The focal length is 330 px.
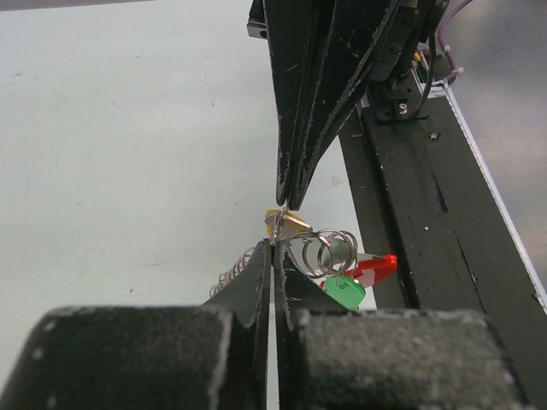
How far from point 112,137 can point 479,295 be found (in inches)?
18.64

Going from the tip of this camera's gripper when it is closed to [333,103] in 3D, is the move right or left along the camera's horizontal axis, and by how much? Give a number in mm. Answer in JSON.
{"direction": "right", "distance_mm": 24}

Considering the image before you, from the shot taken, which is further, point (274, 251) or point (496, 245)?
point (496, 245)

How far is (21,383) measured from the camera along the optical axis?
0.030 metres

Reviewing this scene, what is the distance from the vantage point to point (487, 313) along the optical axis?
1.046 ft

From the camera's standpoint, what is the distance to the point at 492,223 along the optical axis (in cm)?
36.4

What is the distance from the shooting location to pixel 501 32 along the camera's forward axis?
1.721ft

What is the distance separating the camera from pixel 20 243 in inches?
14.73

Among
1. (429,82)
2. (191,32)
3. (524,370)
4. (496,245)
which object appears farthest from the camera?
(191,32)

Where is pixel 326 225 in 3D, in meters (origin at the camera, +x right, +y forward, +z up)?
(0.056, 0.374, -0.020)

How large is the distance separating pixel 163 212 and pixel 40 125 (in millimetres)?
241

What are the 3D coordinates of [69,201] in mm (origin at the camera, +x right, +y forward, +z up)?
(-250, 400, 8)

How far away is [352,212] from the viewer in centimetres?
38.1

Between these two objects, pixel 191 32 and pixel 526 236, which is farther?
pixel 191 32

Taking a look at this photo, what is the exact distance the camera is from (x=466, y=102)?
45.4 cm

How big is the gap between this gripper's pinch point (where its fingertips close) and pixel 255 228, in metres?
0.228

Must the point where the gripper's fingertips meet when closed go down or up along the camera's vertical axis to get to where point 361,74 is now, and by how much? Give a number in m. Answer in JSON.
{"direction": "up", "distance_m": 0.069}

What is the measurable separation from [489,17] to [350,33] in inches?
23.16

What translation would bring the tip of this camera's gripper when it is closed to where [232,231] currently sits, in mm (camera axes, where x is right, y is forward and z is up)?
(-47, 225, -9)

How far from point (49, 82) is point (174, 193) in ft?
0.981

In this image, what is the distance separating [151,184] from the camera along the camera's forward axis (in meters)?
0.408

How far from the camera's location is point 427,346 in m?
0.032

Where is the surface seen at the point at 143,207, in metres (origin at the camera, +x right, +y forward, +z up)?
(-0.157, 0.393, 0.000)

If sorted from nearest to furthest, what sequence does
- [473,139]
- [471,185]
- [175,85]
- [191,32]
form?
1. [471,185]
2. [473,139]
3. [175,85]
4. [191,32]

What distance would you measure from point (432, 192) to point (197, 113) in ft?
1.056

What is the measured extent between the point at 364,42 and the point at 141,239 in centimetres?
32.7

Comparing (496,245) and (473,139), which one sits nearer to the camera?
(496,245)
